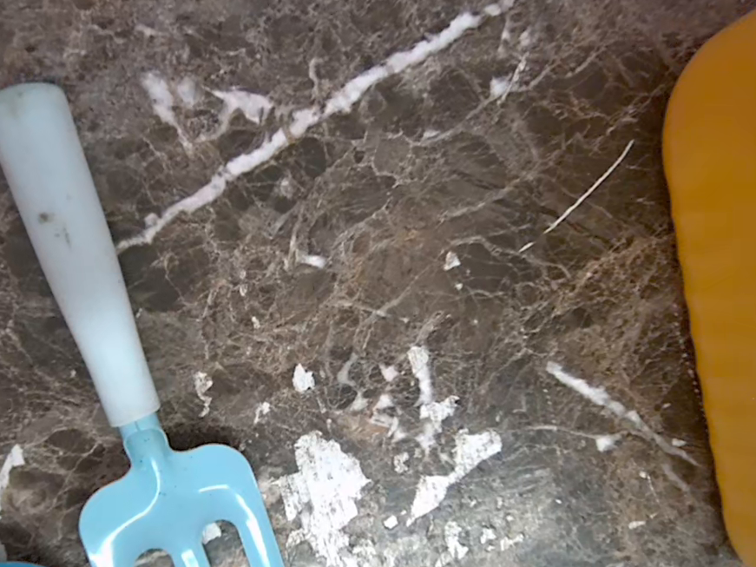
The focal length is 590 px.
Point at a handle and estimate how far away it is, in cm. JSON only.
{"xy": [29, 121], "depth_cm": 17.2}
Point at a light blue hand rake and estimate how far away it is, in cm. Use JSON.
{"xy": [186, 491], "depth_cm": 20.6}
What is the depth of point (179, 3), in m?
0.20
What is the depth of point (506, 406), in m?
0.23
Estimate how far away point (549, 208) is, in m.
0.23
